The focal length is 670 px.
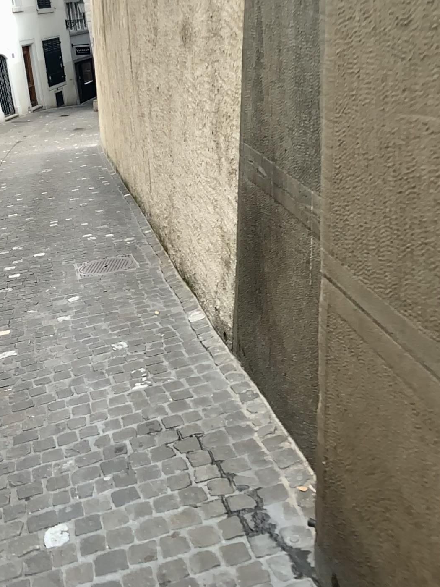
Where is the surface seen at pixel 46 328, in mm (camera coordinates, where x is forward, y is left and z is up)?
(4258, 1105, -226)

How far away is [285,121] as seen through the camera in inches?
83.5

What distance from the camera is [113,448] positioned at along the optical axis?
2808 millimetres

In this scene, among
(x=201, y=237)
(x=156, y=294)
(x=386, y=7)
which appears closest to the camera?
(x=386, y=7)

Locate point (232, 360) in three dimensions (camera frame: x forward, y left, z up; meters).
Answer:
(3.47, -0.06, -0.34)

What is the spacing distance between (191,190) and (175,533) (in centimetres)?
222

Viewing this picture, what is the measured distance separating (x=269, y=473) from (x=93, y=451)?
2.50 feet

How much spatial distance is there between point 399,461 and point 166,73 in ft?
12.4

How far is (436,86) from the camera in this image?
102cm

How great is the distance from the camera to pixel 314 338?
7.40 feet

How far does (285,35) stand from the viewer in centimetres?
198

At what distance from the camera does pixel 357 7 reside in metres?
1.23

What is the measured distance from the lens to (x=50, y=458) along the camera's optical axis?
2.79 metres

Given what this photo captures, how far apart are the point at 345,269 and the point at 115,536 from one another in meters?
1.33

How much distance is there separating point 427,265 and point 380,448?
493 mm

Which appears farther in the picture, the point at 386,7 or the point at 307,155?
the point at 307,155

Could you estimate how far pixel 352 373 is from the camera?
1536mm

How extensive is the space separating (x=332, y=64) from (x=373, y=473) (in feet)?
2.90

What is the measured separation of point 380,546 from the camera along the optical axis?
1540mm

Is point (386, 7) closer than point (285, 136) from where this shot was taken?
Yes

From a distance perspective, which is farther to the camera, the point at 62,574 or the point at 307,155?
the point at 62,574

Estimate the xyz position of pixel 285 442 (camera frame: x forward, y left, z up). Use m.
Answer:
(2.67, -0.26, -0.58)

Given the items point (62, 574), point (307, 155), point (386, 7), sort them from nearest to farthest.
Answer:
point (386, 7)
point (307, 155)
point (62, 574)
